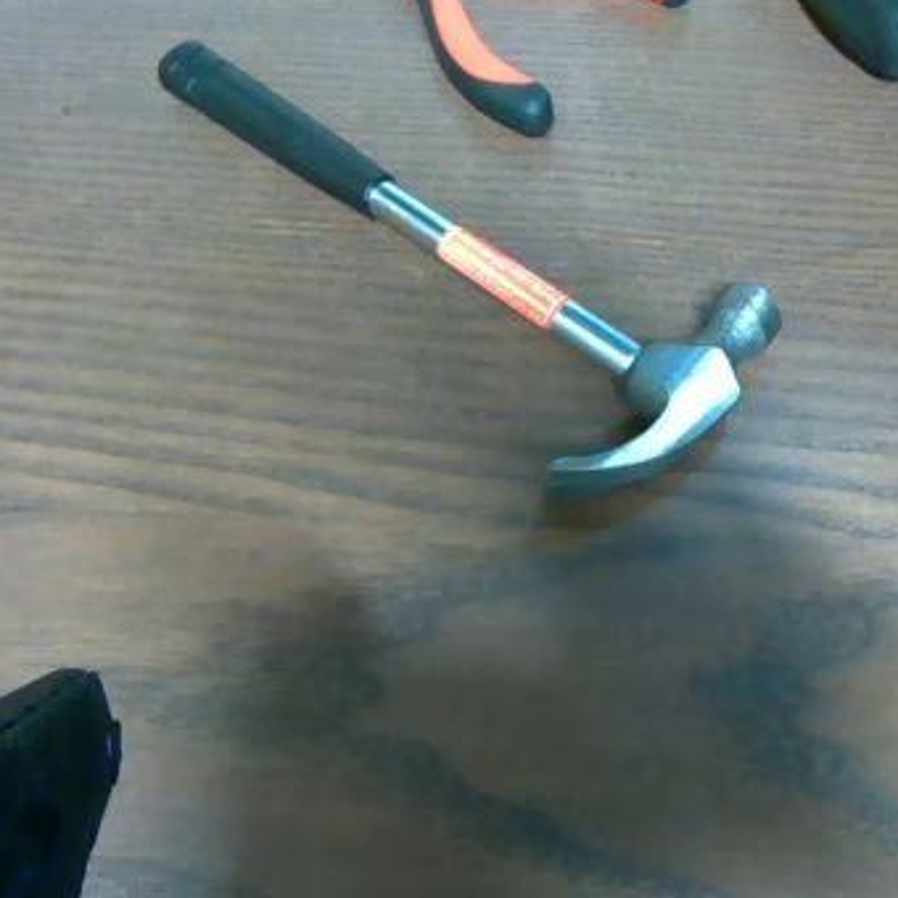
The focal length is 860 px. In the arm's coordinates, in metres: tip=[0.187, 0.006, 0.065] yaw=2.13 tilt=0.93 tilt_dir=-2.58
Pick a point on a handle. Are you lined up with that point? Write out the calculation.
Handle: pixel (204, 80)
Going straight down, the gripper lands at: (530, 785)
Offset right in the image ≈ -0.090 m
Offset up in the image ≈ 0.177 m
Image right, in the arm's axes = (cos(yaw), sin(yaw)) = (cos(2.13), sin(2.13)) = (-0.531, 0.848)
Image up, in the arm's axes = (-sin(yaw), cos(yaw)) = (-0.848, -0.531)
Move = offset right * image right + offset up * image up = -0.090 * (-0.531, 0.848) + 0.177 * (-0.848, -0.531) = (-0.102, -0.170) m
New position = tip + move = (0.187, 0.006) + (-0.102, -0.170) = (0.085, -0.164) m
Length of the move = sqrt((-0.102)^2 + (-0.170)^2) = 0.198 m
Lined up (within 0.02 m)? 0.198 >= 0.02, so no
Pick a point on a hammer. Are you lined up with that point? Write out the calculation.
Hammer: pixel (674, 379)
Going straight down, the gripper lands at: (530, 785)
Offset right in the image ≈ 0.030 m
Offset up in the image ≈ 0.079 m
Image right, in the arm's axes = (cos(yaw), sin(yaw)) = (cos(2.13), sin(2.13)) = (-0.531, 0.848)
Image up, in the arm's axes = (-sin(yaw), cos(yaw)) = (-0.848, -0.531)
Move = offset right * image right + offset up * image up = 0.030 * (-0.531, 0.848) + 0.079 * (-0.848, -0.531) = (-0.083, -0.017) m
New position = tip + move = (0.187, 0.006) + (-0.083, -0.017) = (0.104, -0.011) m
Length of the move = sqrt((-0.083)^2 + (-0.017)^2) = 0.085 m
Lined up (within 0.02 m)? 0.085 >= 0.02, so no
